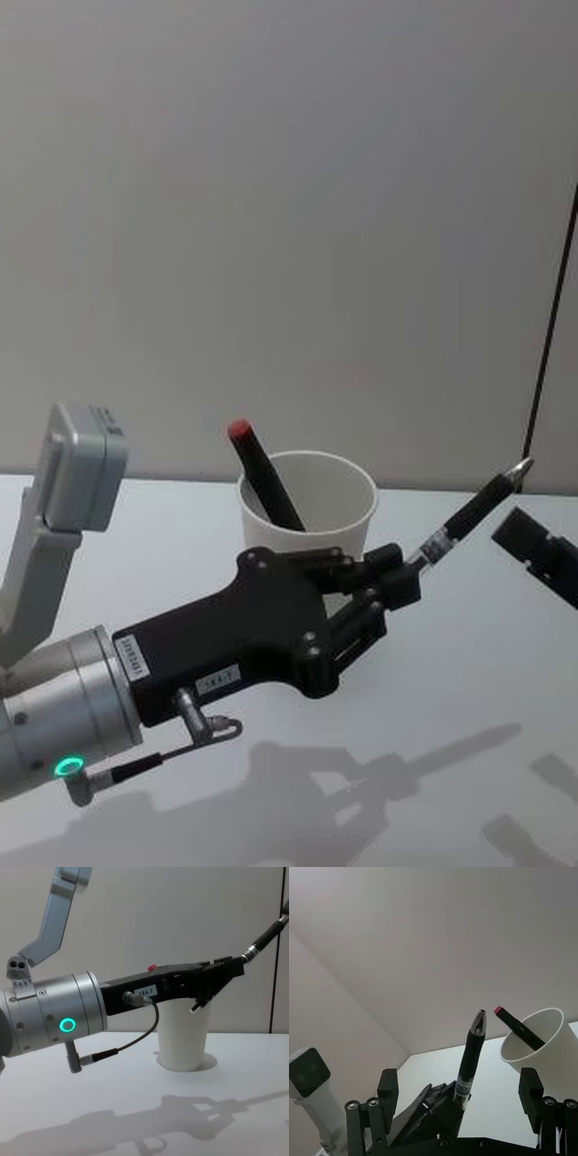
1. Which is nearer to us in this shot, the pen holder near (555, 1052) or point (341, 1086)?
The pen holder near (555, 1052).
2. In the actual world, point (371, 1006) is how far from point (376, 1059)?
18.8 cm.
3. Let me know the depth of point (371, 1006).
103.6 cm.
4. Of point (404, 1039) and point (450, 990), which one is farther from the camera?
Point (404, 1039).
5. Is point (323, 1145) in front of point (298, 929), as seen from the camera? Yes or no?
Yes.
